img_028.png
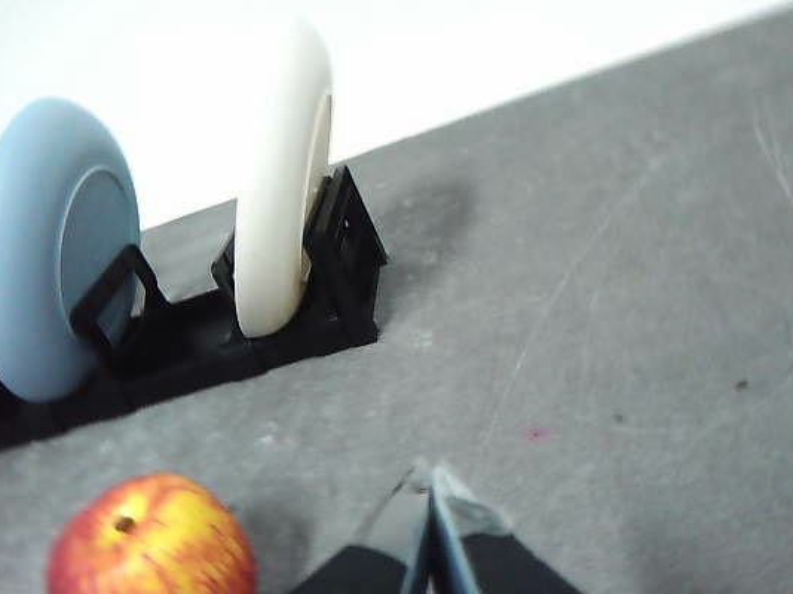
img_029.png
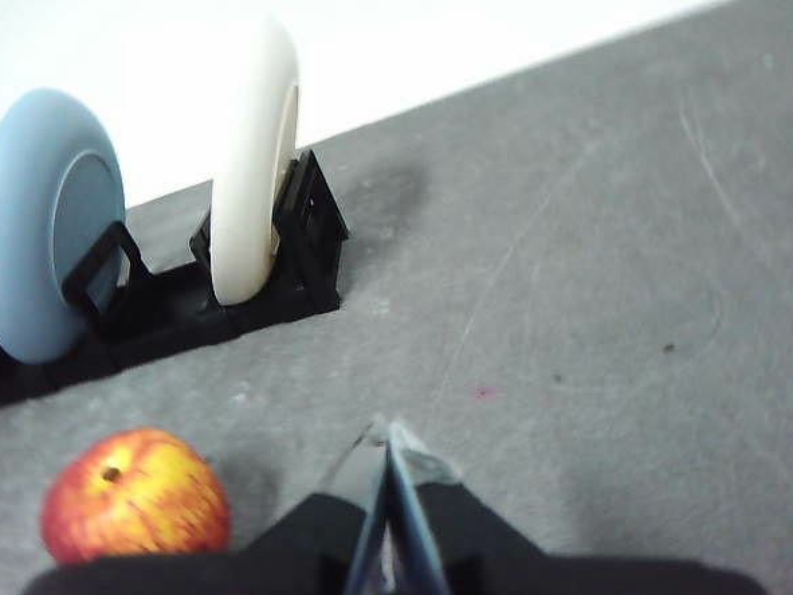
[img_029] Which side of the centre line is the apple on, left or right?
Left.
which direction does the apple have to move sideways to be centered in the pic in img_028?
Right.
